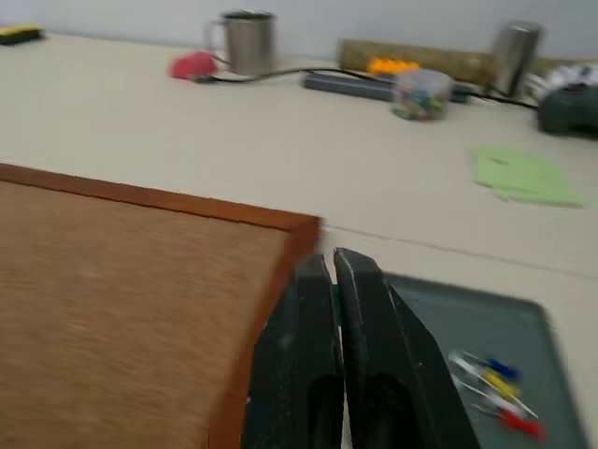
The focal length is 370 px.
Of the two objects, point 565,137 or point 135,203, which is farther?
point 565,137

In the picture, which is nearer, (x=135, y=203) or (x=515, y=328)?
(x=515, y=328)

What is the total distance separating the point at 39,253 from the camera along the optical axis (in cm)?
20.8

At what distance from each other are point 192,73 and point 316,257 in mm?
468

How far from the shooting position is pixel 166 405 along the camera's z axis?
144 millimetres

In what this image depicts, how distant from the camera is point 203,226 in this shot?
0.753 ft

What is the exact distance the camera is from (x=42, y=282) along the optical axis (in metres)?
0.191

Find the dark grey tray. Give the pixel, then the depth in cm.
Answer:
(542, 319), 18.5 cm

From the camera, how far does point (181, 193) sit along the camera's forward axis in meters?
0.276

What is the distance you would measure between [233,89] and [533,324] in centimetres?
41.0

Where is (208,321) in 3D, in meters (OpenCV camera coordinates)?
(-0.041, 0.046, 0.175)

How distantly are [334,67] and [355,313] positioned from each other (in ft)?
1.797

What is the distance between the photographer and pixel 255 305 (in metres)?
0.184

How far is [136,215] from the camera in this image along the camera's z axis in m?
0.237

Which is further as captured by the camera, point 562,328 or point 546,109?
point 546,109

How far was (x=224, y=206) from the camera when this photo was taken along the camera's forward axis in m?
0.244

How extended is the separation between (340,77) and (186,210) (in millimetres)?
325

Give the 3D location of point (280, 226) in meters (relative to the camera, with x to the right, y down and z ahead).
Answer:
(-0.009, 0.001, 0.230)
